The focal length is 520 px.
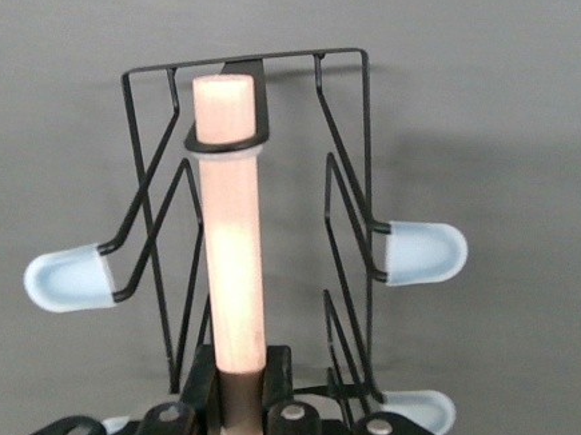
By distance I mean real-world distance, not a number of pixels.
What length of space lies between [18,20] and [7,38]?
0.014 m

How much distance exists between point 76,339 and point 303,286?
0.594ft

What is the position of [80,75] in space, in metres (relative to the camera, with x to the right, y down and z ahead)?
(-0.138, -0.094, 0.334)

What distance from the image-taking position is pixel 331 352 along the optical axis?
39.7cm

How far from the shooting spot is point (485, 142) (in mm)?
349

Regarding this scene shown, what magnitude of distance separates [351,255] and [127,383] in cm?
20.6

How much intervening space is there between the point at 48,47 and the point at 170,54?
80 millimetres

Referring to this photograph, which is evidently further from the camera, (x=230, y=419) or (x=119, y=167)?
(x=119, y=167)

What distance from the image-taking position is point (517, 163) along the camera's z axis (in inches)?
13.91

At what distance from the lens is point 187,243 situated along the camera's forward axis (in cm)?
37.2

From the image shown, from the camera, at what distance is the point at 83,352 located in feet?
1.316

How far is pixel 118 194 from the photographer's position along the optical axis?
0.360 metres

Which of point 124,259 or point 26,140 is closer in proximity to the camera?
point 26,140

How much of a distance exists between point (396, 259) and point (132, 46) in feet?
0.810

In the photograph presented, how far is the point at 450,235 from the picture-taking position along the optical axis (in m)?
0.158

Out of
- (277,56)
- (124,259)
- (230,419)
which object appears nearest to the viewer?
(230,419)

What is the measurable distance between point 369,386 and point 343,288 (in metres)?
0.070

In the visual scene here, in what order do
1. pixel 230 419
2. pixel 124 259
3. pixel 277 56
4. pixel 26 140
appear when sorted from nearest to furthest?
pixel 230 419, pixel 277 56, pixel 26 140, pixel 124 259

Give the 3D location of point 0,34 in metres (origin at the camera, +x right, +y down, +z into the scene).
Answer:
(-0.188, -0.119, 0.326)

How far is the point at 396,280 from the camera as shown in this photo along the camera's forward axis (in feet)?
0.548

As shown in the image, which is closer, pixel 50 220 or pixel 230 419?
pixel 230 419

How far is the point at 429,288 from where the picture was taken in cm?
38.3

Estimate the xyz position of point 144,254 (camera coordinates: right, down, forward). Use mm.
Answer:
(-103, 26, 365)
